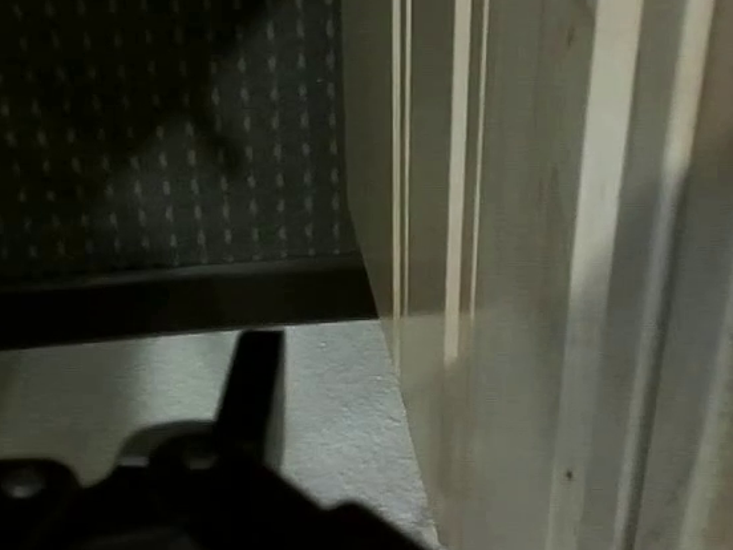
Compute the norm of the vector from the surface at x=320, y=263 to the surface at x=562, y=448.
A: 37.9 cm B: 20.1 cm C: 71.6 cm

C

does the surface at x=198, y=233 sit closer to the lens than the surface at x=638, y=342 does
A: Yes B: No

B

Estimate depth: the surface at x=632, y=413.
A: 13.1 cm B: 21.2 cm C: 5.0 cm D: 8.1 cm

B

